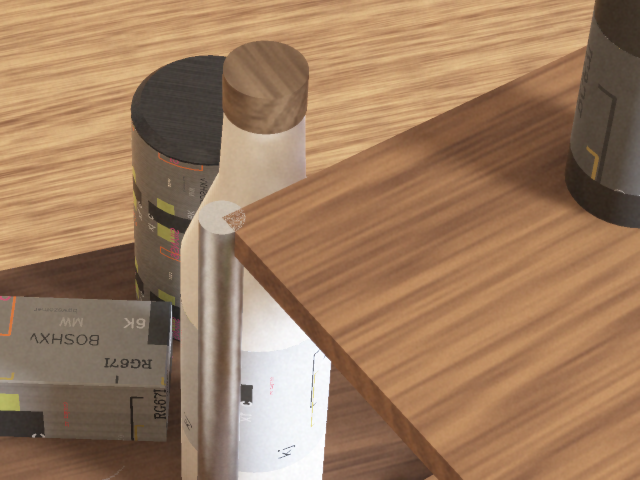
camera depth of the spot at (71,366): 0.89 metres.
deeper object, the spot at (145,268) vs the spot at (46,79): The spot at (46,79).
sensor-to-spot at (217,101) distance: 0.88 metres.
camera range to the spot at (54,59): 2.38 metres.
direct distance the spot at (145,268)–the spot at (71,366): 0.06 metres.
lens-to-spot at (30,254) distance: 2.17 metres.
